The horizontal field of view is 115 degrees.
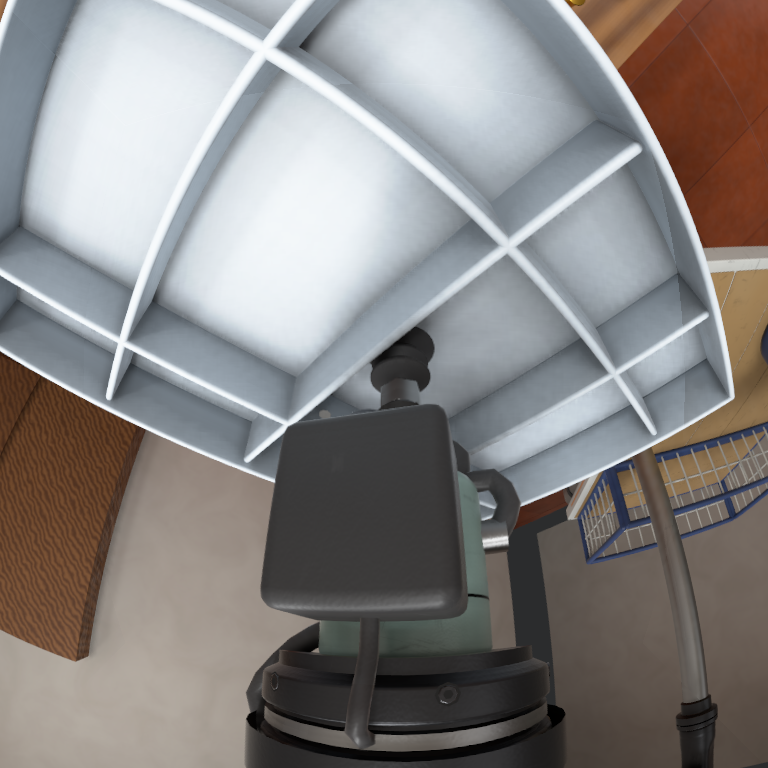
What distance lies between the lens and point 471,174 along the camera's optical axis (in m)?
0.086

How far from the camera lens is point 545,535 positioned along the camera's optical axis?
3.926 m

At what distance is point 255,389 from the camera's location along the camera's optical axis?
0.423 ft

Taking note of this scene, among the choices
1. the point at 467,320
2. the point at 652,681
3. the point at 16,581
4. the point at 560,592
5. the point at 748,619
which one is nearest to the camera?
the point at 467,320

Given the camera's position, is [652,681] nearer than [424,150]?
No

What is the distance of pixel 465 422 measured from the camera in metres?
0.157

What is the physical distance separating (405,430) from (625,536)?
408.2cm

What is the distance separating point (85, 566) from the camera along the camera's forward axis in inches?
48.57

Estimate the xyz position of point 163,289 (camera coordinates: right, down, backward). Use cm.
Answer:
(-7.4, -3.2, -11.2)

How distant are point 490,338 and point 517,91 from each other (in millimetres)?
82

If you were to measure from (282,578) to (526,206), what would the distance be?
8.9 cm

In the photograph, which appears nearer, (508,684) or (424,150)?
(508,684)

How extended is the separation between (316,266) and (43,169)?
0.098 meters

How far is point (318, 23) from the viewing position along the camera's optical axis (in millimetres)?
55

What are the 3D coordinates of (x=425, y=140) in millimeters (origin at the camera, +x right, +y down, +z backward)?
(10, -59, -79)

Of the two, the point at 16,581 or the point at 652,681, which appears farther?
the point at 652,681

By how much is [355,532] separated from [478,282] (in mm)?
85

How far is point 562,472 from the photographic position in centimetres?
17.5

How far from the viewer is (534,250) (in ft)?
0.336

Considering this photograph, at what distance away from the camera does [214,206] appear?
91 mm

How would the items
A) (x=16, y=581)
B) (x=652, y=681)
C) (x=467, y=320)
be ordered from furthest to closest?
(x=652, y=681) > (x=16, y=581) > (x=467, y=320)

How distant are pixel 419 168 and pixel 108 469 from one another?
2.091 m

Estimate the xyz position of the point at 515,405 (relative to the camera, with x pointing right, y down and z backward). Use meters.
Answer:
(0.050, 0.008, -0.140)
